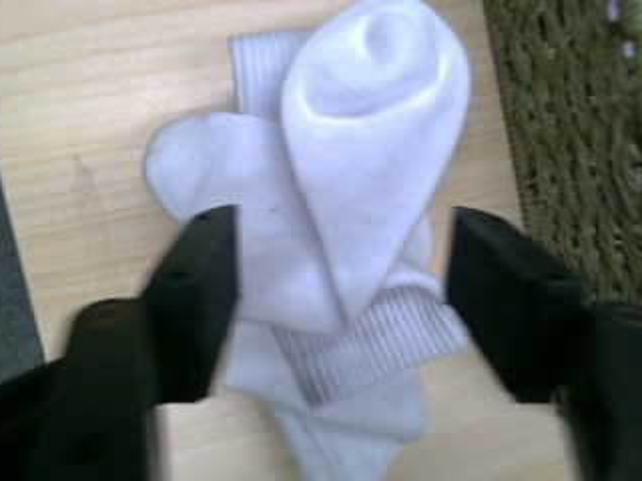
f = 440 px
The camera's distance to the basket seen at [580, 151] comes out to 16 centimetres.
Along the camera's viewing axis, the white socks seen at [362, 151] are 14 centimetres out.
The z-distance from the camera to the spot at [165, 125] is 18 centimetres.
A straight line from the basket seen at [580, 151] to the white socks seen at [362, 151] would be 9 centimetres long.
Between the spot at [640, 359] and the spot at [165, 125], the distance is 17 centimetres.
